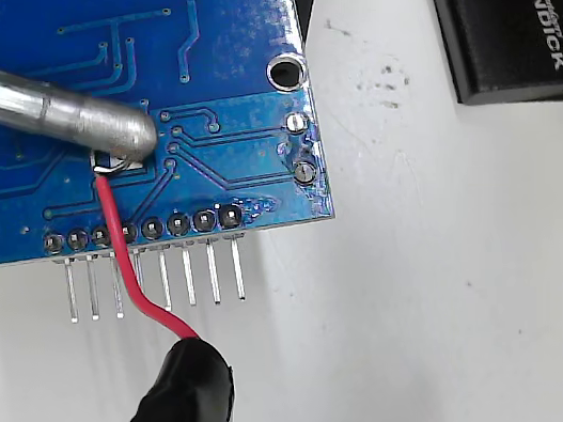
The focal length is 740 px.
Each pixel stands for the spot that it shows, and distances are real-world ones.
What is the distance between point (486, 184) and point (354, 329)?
0.063 metres

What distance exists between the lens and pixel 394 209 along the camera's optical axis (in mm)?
226

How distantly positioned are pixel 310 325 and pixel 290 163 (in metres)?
0.082

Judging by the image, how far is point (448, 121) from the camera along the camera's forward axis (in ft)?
0.763

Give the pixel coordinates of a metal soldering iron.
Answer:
(38, 106)

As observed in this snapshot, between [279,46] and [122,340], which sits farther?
[122,340]

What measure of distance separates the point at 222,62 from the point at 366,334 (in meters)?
0.102

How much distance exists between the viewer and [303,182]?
0.487 feet

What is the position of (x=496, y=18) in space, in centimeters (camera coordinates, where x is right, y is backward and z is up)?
(7.2, -22.9, 6.4)

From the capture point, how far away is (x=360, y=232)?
0.737ft

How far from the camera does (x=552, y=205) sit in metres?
0.229

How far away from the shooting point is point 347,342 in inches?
8.60

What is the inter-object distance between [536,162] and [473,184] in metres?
0.025

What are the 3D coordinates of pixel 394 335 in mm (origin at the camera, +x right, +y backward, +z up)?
(34, -219, -38)

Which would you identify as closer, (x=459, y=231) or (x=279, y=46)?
(x=279, y=46)

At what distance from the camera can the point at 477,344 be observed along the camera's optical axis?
0.220m

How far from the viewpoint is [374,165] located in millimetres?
229
